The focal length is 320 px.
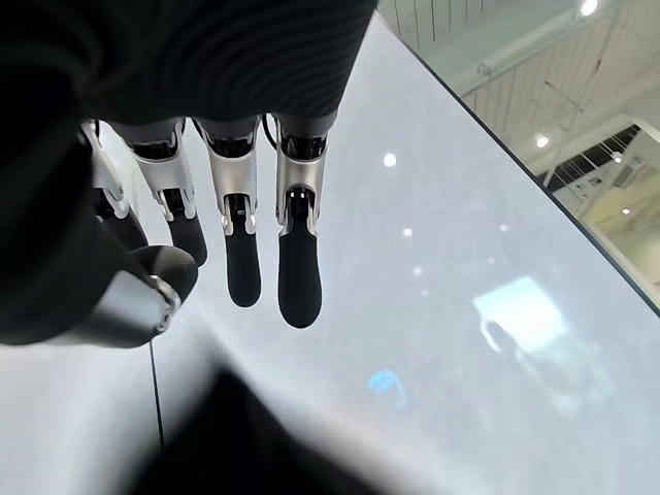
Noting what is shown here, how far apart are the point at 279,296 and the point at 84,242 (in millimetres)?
65

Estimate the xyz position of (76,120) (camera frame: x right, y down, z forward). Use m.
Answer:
(-0.032, -0.019, 0.043)

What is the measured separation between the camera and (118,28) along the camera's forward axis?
0.129ft

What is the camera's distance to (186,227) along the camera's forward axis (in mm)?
172

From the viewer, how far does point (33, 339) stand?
8.0 centimetres

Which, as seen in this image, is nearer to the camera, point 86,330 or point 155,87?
point 155,87

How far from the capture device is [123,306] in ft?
0.308

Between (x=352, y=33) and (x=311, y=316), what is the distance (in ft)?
0.315

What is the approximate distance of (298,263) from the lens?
0.117 m

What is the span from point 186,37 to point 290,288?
0.280 ft

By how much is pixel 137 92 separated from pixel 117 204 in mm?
130

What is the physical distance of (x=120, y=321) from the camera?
9.5cm

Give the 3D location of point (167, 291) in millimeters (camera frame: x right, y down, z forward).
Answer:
(-53, 10, 118)

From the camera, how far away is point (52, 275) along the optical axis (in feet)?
0.232

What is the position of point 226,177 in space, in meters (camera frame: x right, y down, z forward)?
(-0.036, -0.036, 0.135)

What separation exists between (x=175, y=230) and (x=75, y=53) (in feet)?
0.465

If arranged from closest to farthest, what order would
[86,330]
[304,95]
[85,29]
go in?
[85,29], [304,95], [86,330]

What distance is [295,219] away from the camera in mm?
119

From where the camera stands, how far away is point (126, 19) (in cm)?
3.9

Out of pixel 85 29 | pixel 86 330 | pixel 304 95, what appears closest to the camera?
pixel 85 29

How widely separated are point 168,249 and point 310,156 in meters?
0.072

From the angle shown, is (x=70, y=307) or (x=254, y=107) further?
(x=70, y=307)

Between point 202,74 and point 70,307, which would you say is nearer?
point 202,74
